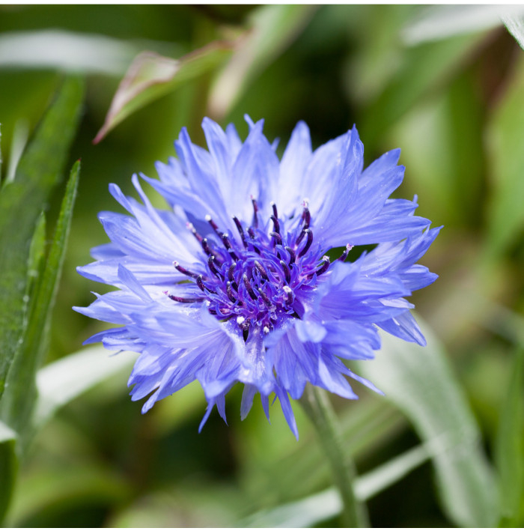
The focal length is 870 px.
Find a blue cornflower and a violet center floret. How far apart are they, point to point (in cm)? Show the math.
Blue cornflower: at (260, 267), depth ≈ 10.4 cm
Violet center floret: at (258, 270), depth ≈ 10.4 cm
Gap across the image ≈ 0.0 cm
Depth gap = 10.4 − 10.4 = 0.0 cm
Distance = √(gap across the image² + depth gap²) = √(0.0² + 0.0²) = 0.0 cm
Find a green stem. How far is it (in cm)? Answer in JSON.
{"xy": [334, 454], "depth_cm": 10.6}
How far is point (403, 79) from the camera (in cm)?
15.8
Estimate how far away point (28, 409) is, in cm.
11.1
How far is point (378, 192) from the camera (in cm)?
9.7
